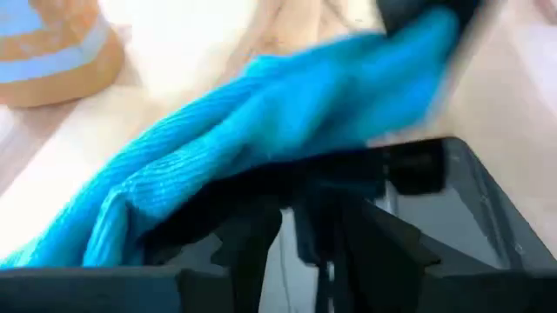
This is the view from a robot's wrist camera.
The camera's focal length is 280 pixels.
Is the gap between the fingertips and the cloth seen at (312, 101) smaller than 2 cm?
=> No.
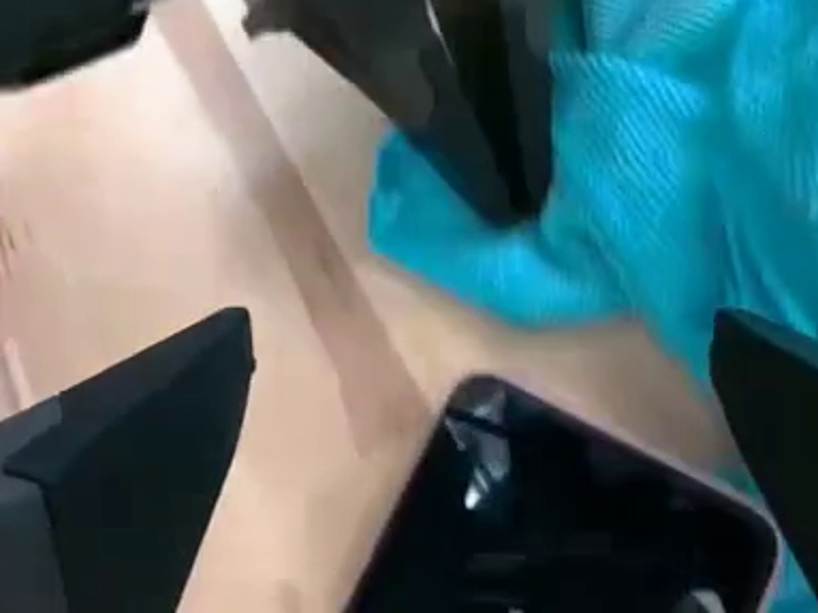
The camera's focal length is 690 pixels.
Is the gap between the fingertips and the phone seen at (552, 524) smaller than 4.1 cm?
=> No.
